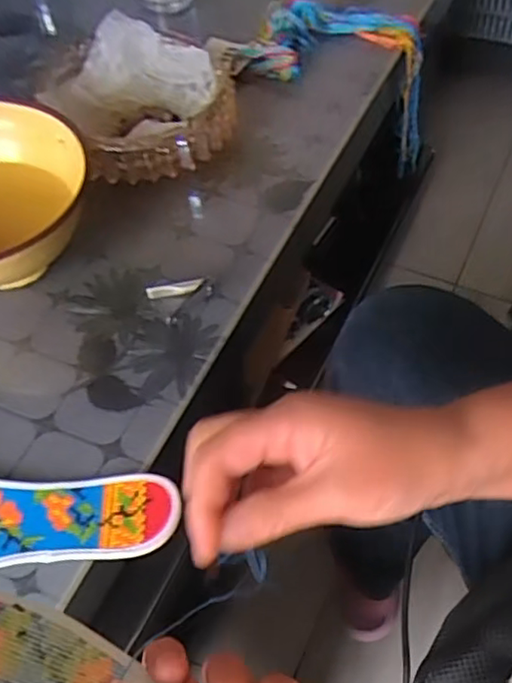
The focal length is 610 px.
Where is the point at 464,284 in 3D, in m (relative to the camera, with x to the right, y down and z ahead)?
(0.418, -0.101, 1.212)

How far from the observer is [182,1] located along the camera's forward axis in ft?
2.726

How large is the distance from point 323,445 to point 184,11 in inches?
28.20

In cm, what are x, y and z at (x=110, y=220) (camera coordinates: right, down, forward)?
(-12.3, -9.5, 60.3)

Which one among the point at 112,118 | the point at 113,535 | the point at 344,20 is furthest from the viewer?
the point at 344,20

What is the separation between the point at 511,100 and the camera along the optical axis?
1.447m

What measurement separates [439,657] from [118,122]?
585mm

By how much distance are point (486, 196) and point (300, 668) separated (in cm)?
117.5

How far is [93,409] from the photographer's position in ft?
1.579

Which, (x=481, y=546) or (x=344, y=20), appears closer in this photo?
(x=481, y=546)

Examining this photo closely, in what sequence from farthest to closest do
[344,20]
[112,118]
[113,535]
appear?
[344,20], [112,118], [113,535]

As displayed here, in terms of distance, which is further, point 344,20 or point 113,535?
point 344,20

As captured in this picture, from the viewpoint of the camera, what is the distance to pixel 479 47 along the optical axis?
4.890ft

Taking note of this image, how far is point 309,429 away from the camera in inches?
10.36

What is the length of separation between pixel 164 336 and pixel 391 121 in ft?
1.592

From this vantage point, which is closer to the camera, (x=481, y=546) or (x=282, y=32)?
(x=481, y=546)

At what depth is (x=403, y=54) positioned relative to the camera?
780mm

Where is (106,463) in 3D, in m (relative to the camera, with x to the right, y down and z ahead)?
(-0.106, 0.093, 0.449)

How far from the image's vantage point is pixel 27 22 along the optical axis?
2.627ft

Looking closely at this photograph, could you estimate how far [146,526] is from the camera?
0.408 m

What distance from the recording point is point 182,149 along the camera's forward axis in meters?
0.615

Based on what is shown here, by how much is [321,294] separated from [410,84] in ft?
0.961

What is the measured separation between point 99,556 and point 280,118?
0.485 meters
